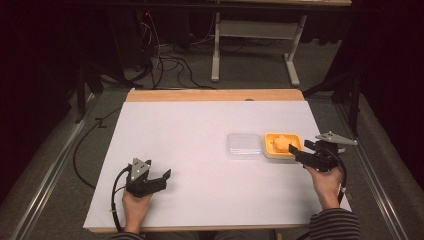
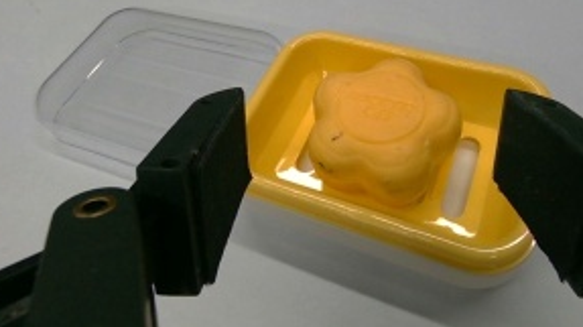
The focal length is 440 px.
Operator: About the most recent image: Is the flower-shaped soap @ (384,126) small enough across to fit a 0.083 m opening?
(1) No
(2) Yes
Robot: (2) Yes
